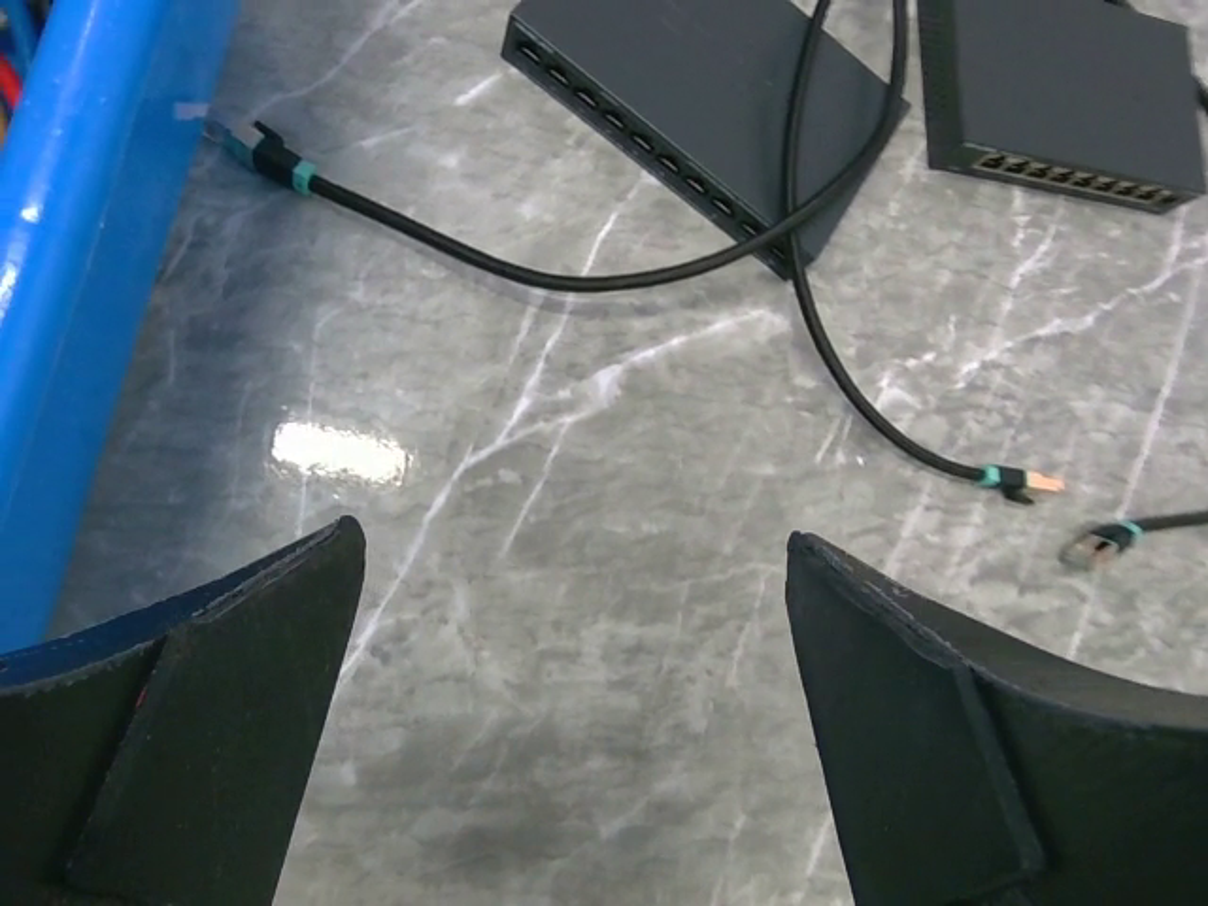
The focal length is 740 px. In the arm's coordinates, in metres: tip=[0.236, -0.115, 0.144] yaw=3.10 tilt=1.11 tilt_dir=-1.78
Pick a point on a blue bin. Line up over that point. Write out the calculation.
Blue bin: pixel (99, 151)
Spot straight below the gripper: (473, 572)
Gap right in the image: about -0.095 m
Gap up in the image: about 0.072 m
Image right, in the arm's axes = (cos(yaw), sin(yaw)) = (cos(3.10), sin(3.10)) = (-0.999, 0.042)
Image up, in the arm's axes = (-sin(yaw), cos(yaw)) = (-0.042, -0.999)
Move = gap right * image right + gap up * image up = -0.095 * (-0.999, 0.042) + 0.072 * (-0.042, -0.999) = (0.092, -0.076) m
New position = tip + move = (0.236, -0.115) + (0.092, -0.076) = (0.328, -0.191) m
Length of the move = sqrt(0.092^2 + (-0.076)^2) = 0.119 m
Already lined up (within 0.02 m)? 0.119 >= 0.02, so no
